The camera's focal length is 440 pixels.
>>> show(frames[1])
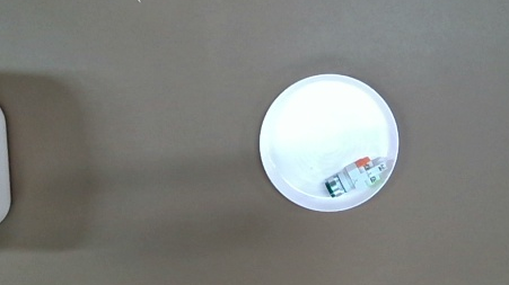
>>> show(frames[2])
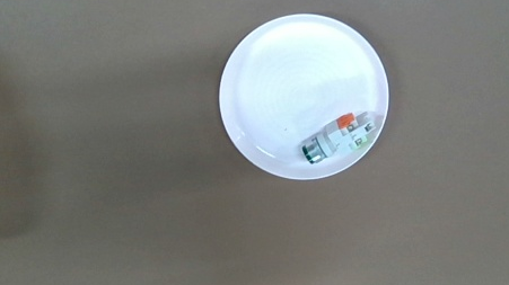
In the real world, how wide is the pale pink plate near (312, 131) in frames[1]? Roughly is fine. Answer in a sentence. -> For the pale pink plate near (312, 131) in frames[1], the width is 0.18 m.
